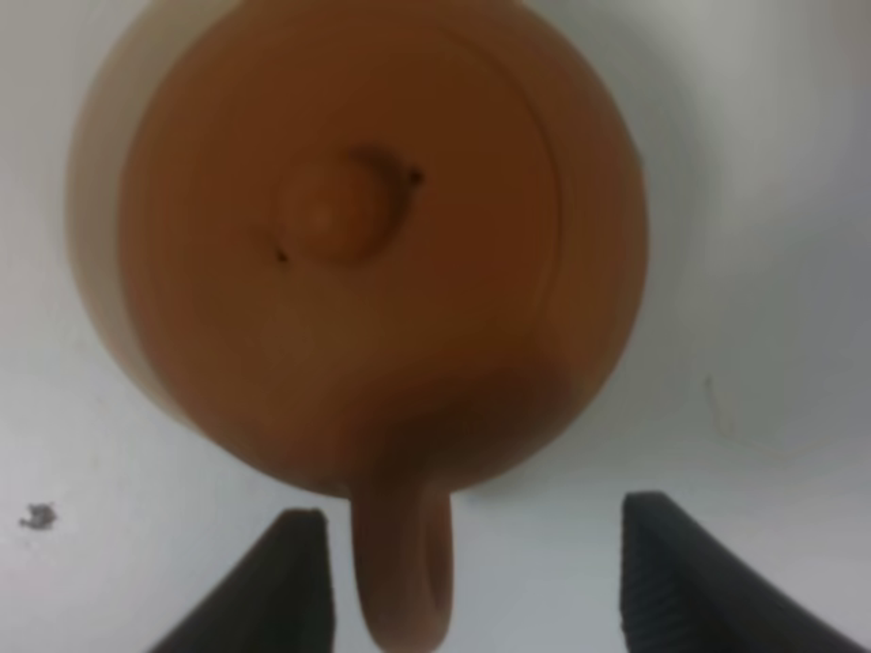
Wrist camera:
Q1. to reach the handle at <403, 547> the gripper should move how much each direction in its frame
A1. Left 0.8 centimeters; down 0.9 centimeters; forward 0.9 centimeters

